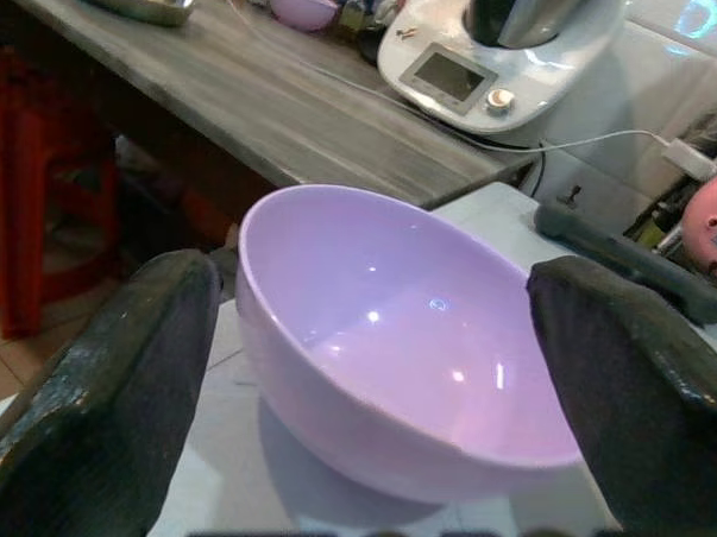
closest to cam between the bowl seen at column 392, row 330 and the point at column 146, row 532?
The point at column 146, row 532.
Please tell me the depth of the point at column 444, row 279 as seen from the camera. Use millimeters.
About 239 millimeters.
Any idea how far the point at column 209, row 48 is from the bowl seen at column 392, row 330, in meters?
About 0.493 meters.
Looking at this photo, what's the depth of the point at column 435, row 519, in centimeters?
About 17.7 centimeters.
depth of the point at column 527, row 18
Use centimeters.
About 69.7 centimeters.
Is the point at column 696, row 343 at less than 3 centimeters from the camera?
No.
